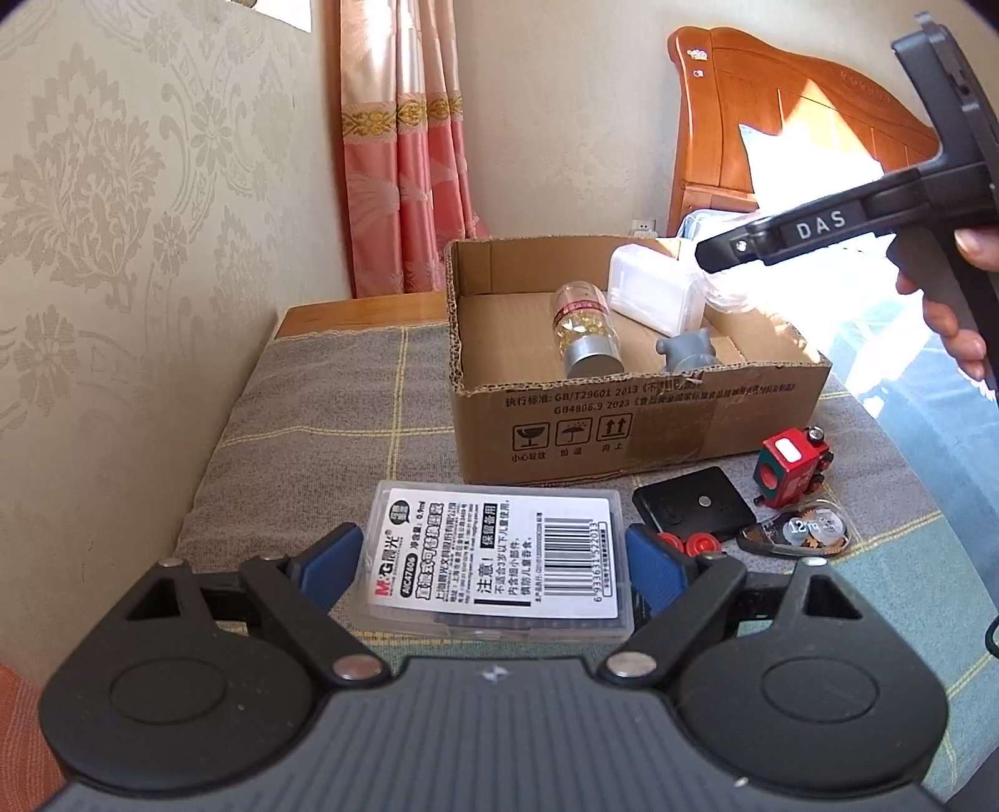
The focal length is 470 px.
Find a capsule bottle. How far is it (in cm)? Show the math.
Position in the image: (584, 331)
Endpoints: (555, 338), (613, 323)
Apparent size = sqrt((613 - 555)^2 + (338 - 323)^2) = 60 px
Physical size ≈ 4.2 cm
Depth = focal length * physical size / apparent size = 470 * 4.2 / 60 = 32.9 cm
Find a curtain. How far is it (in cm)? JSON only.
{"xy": [406, 157], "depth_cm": 74.3}
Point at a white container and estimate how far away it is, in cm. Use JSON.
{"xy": [653, 294], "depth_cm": 37.9}
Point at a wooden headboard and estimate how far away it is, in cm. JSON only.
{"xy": [777, 123], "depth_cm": 105.6}
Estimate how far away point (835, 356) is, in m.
0.703
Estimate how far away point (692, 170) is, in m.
1.147
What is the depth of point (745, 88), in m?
1.010
